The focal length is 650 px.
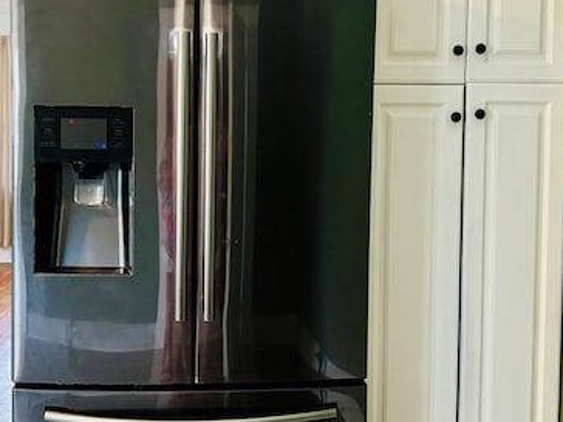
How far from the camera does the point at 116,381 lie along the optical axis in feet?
5.02

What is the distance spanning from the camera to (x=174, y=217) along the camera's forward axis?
1.49 m

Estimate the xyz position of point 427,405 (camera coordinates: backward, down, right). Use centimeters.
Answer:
(-189, 55, 41)

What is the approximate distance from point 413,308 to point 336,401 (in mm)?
388

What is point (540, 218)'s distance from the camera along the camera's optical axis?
1.88m

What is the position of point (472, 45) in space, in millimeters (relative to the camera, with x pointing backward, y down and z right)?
(-1803, -459, 526)

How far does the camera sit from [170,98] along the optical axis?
146 centimetres

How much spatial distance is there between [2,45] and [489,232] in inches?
216

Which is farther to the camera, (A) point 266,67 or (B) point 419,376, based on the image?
(B) point 419,376

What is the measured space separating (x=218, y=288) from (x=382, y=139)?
2.07 ft

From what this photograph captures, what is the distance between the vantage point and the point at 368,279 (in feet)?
5.56

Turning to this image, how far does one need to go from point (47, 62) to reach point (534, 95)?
1.30m

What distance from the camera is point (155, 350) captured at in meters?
1.53

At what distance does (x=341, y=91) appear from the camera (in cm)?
156

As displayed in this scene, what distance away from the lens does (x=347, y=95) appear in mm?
1565

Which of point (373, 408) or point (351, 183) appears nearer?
point (351, 183)

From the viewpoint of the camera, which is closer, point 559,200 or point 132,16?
point 132,16

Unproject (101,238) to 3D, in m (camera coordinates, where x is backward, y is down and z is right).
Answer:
(-1.58, 0.07, -0.44)

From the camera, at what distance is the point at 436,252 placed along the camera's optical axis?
73.0 inches

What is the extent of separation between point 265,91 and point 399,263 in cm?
65

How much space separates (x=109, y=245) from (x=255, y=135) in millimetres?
454
